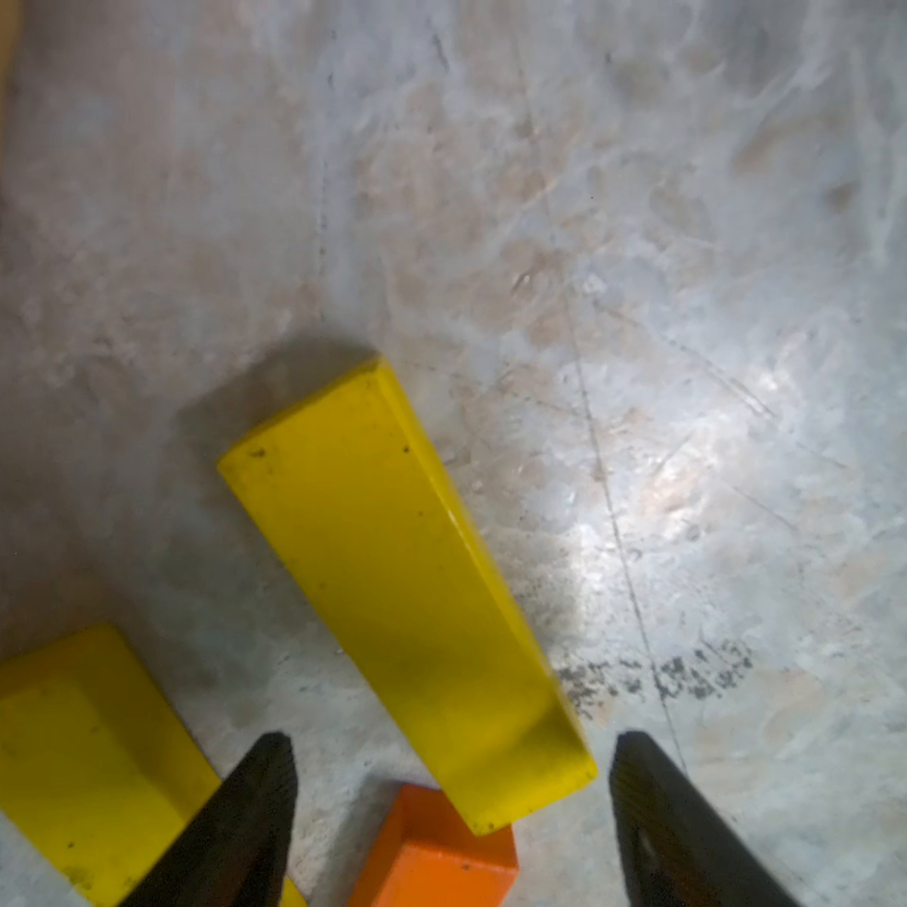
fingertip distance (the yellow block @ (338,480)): 53 millimetres
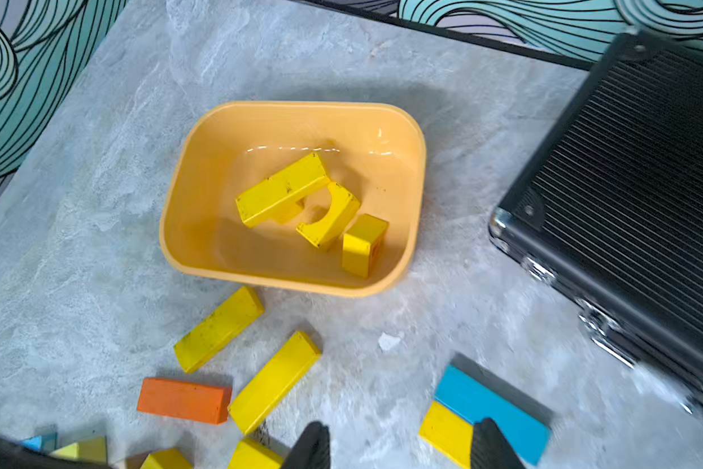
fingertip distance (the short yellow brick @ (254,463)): 289 millimetres
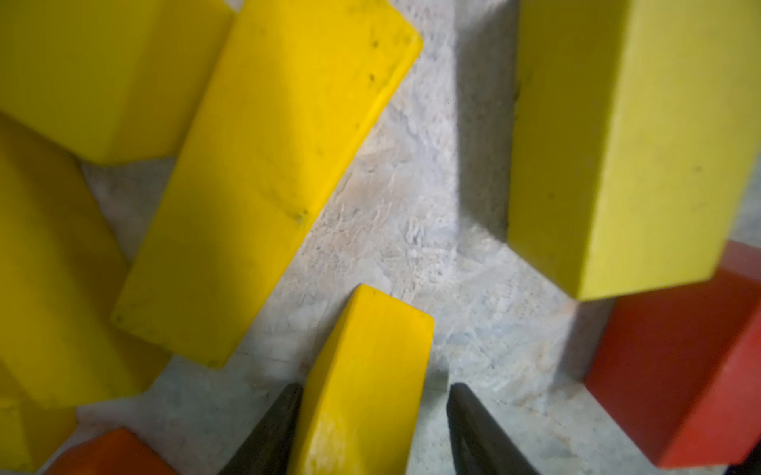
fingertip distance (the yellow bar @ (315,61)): 95 millimetres
